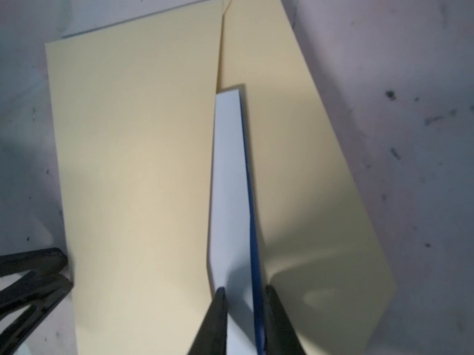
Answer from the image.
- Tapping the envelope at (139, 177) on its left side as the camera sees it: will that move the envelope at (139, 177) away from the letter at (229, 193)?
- no
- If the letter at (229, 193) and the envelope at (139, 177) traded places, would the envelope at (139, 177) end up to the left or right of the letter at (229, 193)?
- right
